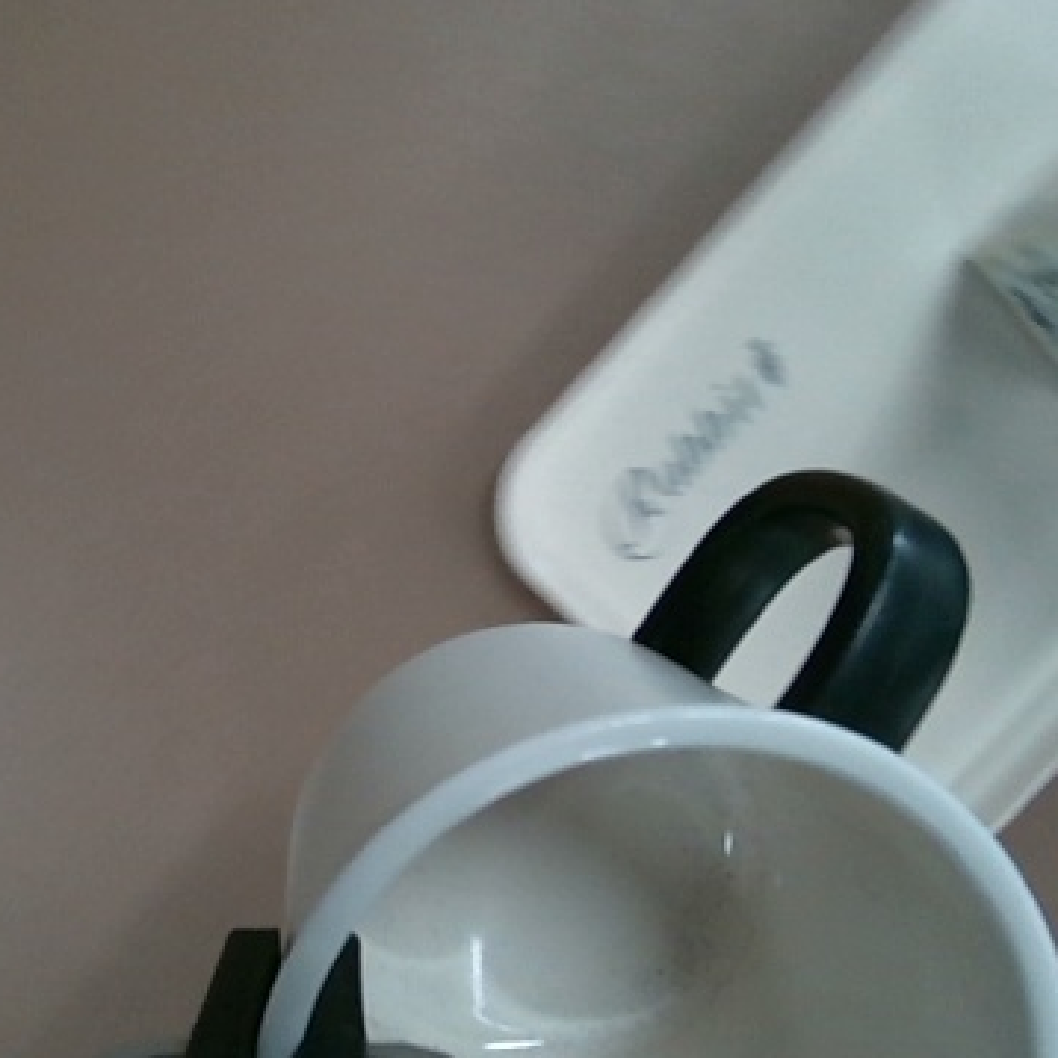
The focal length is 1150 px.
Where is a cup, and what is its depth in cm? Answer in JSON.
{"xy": [669, 893], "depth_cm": 21.3}
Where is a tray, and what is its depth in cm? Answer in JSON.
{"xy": [828, 332], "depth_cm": 39.5}
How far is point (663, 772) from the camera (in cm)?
21.1
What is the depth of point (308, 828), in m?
0.165
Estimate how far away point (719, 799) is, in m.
0.207
